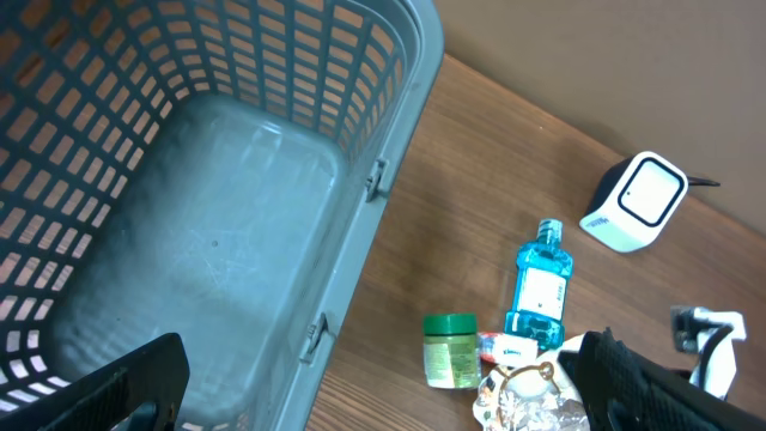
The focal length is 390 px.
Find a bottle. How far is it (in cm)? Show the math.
Position in the image: (543, 261)
Edges: (533, 337), (549, 219)
Apparent size = sqrt((549 - 533)**2 + (337 - 219)**2) = 119 px
Real size ~ 16.3 cm
Distance = focal length * real size / apparent size = 390 * 16.3 / 119 = 53.4 cm
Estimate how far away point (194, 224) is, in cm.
45.2
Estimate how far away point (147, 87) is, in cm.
41.7
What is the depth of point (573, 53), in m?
0.53
